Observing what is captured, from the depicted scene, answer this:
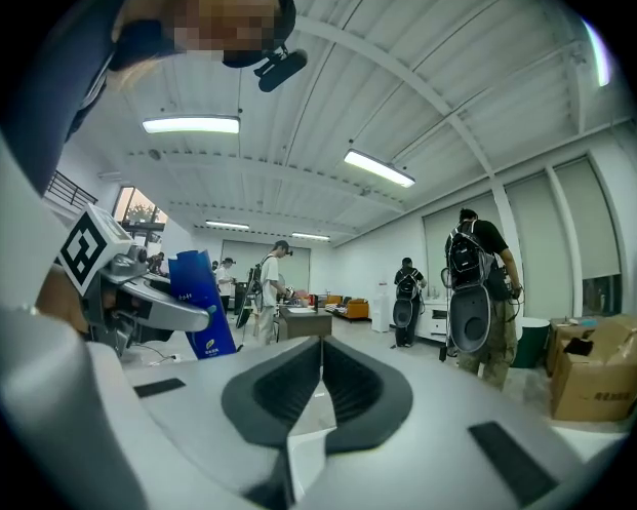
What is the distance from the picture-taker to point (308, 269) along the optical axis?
537.4cm

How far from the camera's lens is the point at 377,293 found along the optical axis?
3616 millimetres

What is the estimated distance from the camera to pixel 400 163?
2.146 meters

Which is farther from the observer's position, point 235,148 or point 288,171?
point 288,171

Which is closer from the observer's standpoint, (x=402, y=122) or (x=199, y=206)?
(x=402, y=122)

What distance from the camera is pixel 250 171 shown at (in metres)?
2.205

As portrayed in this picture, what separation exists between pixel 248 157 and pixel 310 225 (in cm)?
266.4

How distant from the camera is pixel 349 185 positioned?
9.071ft

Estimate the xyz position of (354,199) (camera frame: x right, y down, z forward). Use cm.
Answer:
(81.2, -126.0, 336.7)

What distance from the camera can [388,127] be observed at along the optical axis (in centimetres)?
155.3

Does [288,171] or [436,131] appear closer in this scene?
[436,131]

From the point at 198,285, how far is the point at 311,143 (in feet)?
7.810

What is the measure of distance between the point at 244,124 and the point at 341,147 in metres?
1.343

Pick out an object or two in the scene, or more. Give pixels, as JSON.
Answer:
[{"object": "bottle", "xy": [202, 306]}]

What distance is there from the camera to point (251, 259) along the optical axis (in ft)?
16.731

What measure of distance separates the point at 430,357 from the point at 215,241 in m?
6.305

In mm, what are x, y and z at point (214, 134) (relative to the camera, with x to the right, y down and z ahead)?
(-1437, -1671, 1609)

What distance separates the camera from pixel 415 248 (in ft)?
10.482
